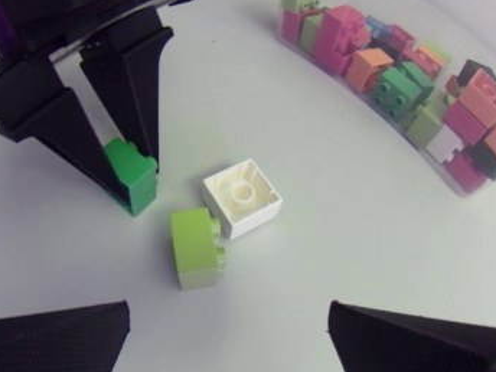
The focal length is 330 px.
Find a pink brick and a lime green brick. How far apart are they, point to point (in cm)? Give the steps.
Pink brick: pixel (463, 121), depth ≈ 18.0 cm
Lime green brick: pixel (199, 255), depth ≈ 14.9 cm
Offset in the image plane ≈ 19.7 cm
Depth offset = 18.0 - 14.9 = 3.1 cm
Total distance = sqrt(offset in the image plane^2 + depth offset^2) = sqrt(19.7^2 + 3.1^2) = 19.9 cm
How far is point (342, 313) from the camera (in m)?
0.093
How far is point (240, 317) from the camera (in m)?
0.169
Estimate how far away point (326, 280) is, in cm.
18.2
